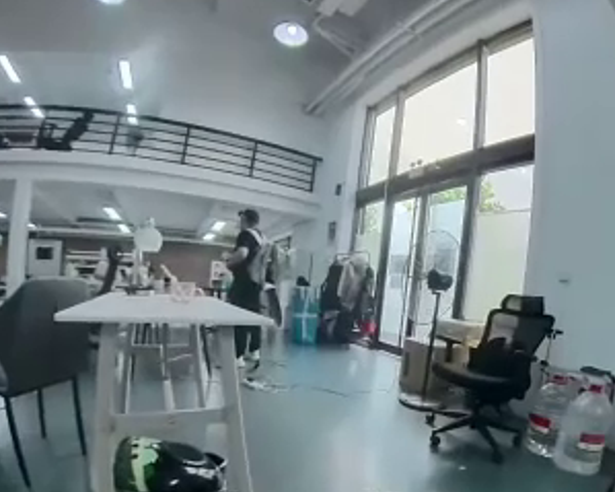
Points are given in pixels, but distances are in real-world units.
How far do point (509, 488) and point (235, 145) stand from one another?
6.072m

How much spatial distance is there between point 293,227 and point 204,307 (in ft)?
19.631

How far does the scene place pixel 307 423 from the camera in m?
1.727

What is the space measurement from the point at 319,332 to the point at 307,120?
168.22 inches

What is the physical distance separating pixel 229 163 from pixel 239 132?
67.7 centimetres

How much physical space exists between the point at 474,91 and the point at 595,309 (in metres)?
3.101

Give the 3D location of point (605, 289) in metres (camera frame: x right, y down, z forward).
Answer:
(2.156, 0.163, 1.652)

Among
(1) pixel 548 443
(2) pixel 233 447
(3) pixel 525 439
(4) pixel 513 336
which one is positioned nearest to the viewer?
(2) pixel 233 447

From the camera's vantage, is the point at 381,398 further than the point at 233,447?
Yes

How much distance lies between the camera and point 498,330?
1925 mm

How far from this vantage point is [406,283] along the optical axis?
4.074 m

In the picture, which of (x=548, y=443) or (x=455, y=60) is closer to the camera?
(x=548, y=443)

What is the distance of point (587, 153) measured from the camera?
78.66 inches

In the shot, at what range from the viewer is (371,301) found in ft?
14.246

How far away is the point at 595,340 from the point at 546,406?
2.811ft

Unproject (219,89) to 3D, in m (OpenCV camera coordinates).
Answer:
(-1.647, -2.894, 5.840)

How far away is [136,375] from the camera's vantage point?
2.473 m

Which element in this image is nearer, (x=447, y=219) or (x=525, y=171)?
(x=525, y=171)

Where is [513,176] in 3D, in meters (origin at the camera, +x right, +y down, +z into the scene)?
(2.075, -0.853, 2.905)

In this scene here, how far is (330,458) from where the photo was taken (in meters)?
1.300

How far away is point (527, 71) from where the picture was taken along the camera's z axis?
2933mm

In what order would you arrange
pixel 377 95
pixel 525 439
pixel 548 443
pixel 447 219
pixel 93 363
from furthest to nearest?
1. pixel 377 95
2. pixel 447 219
3. pixel 93 363
4. pixel 525 439
5. pixel 548 443

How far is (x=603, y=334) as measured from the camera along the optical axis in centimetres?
157.0
